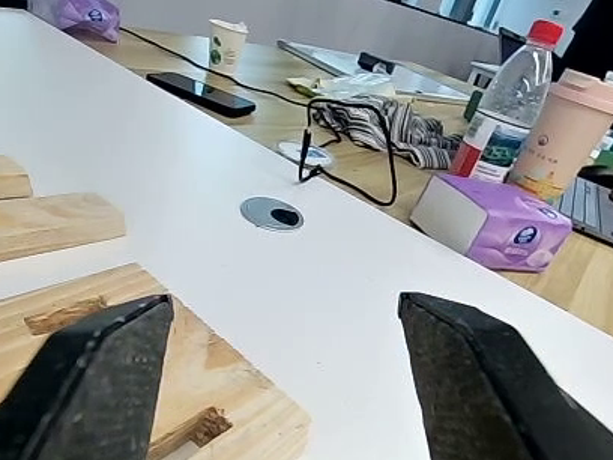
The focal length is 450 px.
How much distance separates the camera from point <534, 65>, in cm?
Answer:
It's roughly 54.2 centimeters from the lens.
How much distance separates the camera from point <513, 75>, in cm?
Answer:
It's roughly 55.1 centimeters from the lens.
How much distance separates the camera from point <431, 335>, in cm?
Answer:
It's roughly 8.4 centimeters from the lens.
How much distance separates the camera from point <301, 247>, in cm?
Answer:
It's roughly 39.8 centimeters from the lens.
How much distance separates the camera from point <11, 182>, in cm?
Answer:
It's roughly 33.9 centimeters from the lens.
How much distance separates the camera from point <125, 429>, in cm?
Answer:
It's roughly 7.2 centimeters from the lens.
